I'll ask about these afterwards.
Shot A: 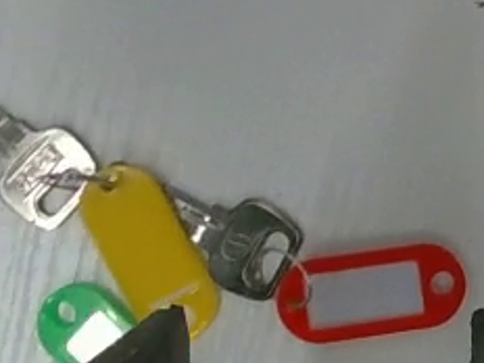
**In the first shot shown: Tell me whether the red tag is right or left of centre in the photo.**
right

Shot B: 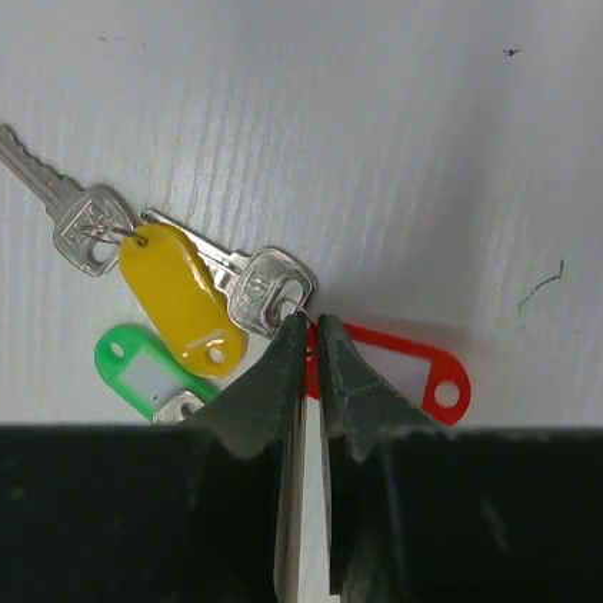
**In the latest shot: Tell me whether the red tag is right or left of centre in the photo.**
right

